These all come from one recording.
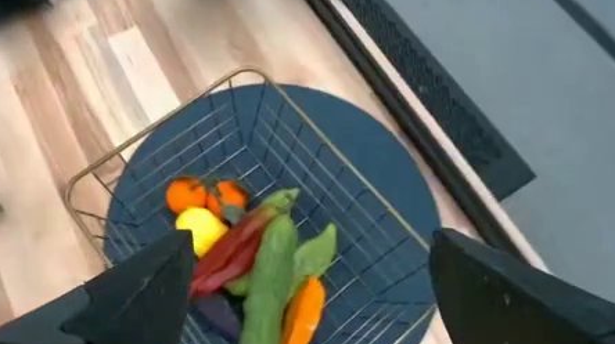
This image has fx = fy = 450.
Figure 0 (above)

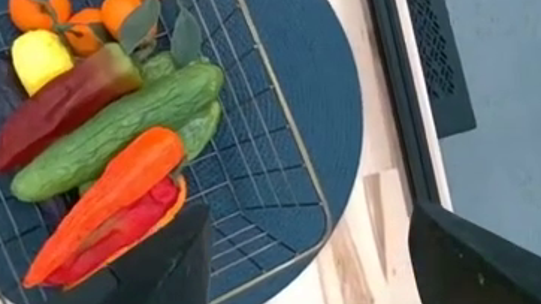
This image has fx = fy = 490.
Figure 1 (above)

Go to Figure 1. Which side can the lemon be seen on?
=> left
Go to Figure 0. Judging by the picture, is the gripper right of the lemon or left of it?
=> right
